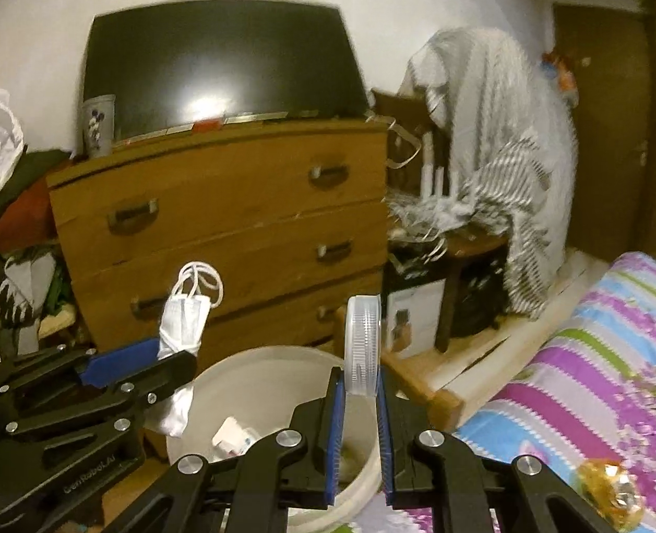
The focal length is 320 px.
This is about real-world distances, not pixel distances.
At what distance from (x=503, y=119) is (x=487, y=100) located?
0.10 meters

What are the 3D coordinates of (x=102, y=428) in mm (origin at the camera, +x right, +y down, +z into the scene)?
(-86, 56, 85)

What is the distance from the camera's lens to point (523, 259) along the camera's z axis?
1.08 meters

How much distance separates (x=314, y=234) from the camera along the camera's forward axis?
2.447 feet

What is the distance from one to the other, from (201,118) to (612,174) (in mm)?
2501

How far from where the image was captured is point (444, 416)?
30.3cm

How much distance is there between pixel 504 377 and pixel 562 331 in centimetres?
62.3

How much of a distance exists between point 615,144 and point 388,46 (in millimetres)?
1815

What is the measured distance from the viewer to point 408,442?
72 mm

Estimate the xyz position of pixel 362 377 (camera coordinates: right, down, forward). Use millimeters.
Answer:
(11, 36, 101)

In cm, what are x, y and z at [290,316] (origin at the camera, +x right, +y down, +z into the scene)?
(-9.4, 12.5, 80.1)

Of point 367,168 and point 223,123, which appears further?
point 367,168

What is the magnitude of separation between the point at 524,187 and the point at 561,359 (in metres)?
0.93

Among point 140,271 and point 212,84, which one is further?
point 212,84

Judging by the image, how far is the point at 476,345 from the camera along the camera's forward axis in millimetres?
1135

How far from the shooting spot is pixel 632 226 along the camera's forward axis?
1504mm

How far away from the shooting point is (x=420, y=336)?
3.546ft

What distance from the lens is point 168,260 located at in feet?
1.93

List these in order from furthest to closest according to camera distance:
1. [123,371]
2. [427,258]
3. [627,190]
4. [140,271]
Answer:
[627,190] > [427,258] > [140,271] > [123,371]

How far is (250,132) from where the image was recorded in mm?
586

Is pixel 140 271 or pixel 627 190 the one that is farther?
pixel 627 190

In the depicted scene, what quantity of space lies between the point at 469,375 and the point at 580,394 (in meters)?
0.73

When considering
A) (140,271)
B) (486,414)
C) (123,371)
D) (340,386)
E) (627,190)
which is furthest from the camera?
(627,190)
